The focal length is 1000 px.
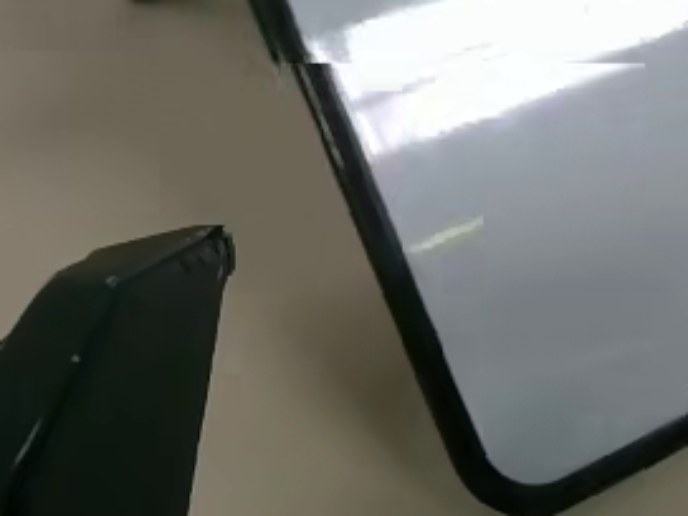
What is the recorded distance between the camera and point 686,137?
0.548 feet

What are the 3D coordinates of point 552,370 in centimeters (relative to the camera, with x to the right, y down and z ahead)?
(3.4, 1.8, 16.0)

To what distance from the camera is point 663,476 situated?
17.5 centimetres

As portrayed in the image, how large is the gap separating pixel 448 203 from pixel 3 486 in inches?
4.11

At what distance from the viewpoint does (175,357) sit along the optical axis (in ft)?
0.298

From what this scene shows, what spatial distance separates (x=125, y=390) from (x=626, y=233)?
0.352 ft

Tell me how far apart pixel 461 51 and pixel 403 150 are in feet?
0.063

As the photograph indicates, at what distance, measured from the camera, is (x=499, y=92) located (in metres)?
0.161

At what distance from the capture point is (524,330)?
160mm

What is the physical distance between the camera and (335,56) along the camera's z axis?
0.514 ft

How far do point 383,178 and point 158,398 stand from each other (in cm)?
7.9

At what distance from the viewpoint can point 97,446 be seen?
74mm

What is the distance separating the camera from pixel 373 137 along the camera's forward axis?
15.8cm

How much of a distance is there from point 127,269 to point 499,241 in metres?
0.087

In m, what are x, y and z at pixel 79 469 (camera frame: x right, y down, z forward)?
(-0.017, 0.014, 0.071)

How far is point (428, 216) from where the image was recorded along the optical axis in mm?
159

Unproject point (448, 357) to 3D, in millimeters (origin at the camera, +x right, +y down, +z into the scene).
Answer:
(17, 16, 158)

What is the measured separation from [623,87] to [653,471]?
2.71 inches
